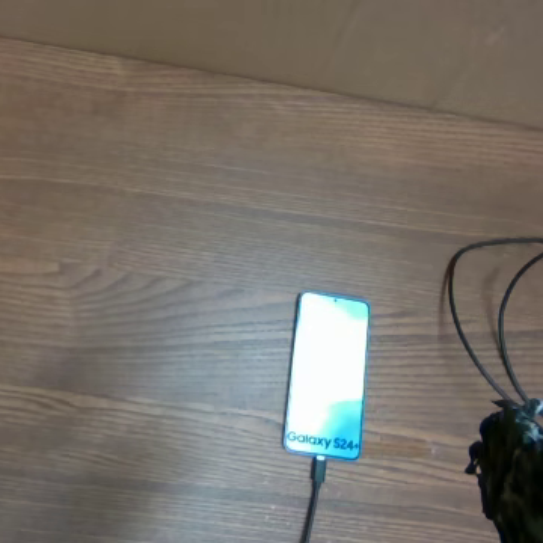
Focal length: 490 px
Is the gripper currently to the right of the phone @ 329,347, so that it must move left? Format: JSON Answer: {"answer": false}
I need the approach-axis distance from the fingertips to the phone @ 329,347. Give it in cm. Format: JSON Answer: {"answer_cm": 34.0}
